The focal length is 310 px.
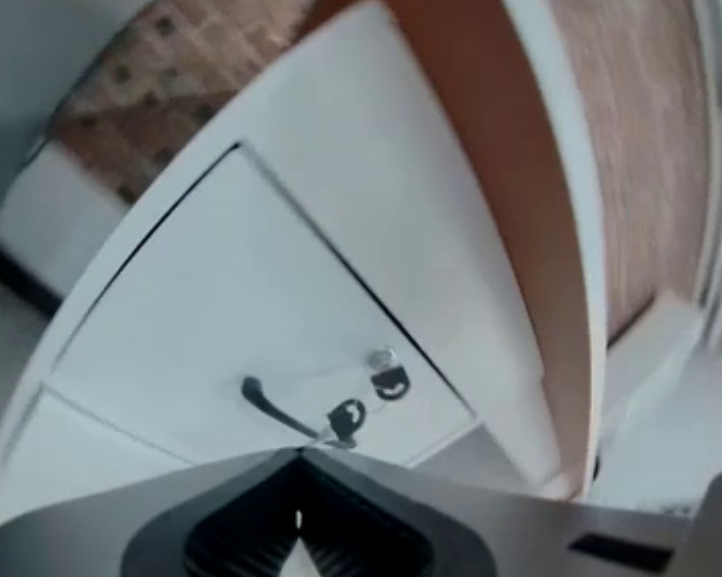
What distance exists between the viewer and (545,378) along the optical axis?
28.7 centimetres

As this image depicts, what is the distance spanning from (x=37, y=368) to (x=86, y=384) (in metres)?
0.03

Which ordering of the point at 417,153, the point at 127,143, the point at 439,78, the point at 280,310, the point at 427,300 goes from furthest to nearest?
the point at 127,143
the point at 427,300
the point at 280,310
the point at 417,153
the point at 439,78

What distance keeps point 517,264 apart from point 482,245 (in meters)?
0.03

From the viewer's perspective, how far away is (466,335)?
21.1cm

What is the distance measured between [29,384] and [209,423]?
124mm

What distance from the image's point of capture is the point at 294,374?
0.600 feet

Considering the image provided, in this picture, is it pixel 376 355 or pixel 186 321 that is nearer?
pixel 186 321

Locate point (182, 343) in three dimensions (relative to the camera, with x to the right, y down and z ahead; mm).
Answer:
(-95, 30, 147)

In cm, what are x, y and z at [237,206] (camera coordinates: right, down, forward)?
(-5.3, -3.7, 12.6)

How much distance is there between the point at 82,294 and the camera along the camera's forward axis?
0.12 m

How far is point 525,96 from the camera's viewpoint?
0.277ft

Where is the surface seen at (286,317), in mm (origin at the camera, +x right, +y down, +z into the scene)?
(-40, 15, 162)

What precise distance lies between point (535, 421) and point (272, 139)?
16.75 inches

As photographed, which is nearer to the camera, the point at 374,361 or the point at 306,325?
the point at 306,325

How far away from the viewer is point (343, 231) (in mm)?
146

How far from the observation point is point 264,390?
7.16 inches

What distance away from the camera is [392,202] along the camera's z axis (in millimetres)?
146

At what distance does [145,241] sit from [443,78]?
143 millimetres

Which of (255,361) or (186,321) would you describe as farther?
(255,361)

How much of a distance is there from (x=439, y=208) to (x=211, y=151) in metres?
0.11

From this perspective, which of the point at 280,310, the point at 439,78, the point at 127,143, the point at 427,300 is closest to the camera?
the point at 439,78

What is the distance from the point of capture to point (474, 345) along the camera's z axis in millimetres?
220
